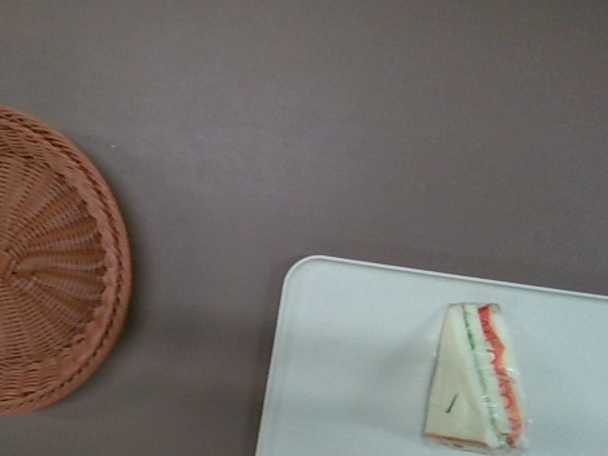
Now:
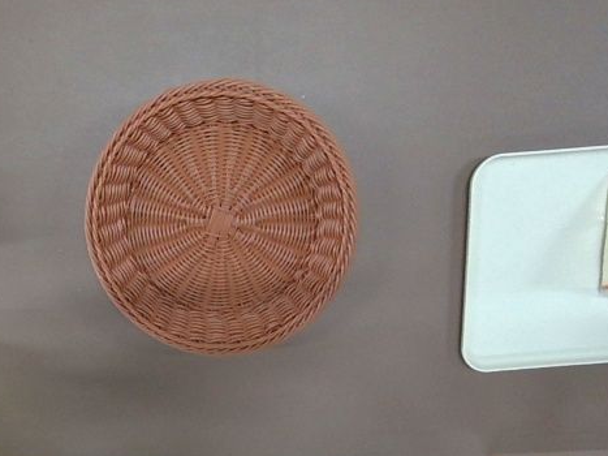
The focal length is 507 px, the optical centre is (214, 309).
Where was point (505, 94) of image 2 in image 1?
[337, 191]
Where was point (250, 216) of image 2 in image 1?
[28, 263]
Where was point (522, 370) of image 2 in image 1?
out of view
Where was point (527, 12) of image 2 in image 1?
[370, 108]
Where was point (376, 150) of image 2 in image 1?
[186, 221]
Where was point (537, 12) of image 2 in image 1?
[379, 111]
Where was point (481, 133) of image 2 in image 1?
[305, 228]
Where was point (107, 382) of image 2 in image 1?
out of view
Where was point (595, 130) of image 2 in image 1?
[434, 254]
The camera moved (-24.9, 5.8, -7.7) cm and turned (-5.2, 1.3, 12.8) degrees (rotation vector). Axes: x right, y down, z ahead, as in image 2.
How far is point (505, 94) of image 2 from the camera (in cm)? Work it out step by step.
Match in image 1: (337, 191)
Lens distortion: small
Without the rotation = (337, 191) rotated by (5.2, -1.3, -12.8) degrees = (293, 118)
Disparity in x = 293 - 505 = -212 px
Pixels from centre = 293 - 214 = 79 px
Depth = (focal length * move right - pixels from centre * move ahead) / disparity = (507 * (-24.9) - 79 * (-7.7)) / (-212) = (-12624.3 - (-608.3)) / (-212) = -12016 / (-212) = 56.7 cm
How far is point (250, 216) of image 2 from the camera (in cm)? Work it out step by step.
Match in image 1: (28, 263)
Lens distortion: small
Without the rotation = (28, 263) rotated by (5.2, -1.3, -12.8) degrees = (2, 261)
Disparity in x = 2 - 250 = -248 px
Pixels from centre = 2 - 214 = -212 px
Depth = (focal length * move right - pixels from centre * move ahead) / disparity = (507 * (-24.9) - (-212) * (-7.7)) / (-248) = (-12624.3 - 1632.4) / (-248) = -14256.7 / (-248) = 57.5 cm
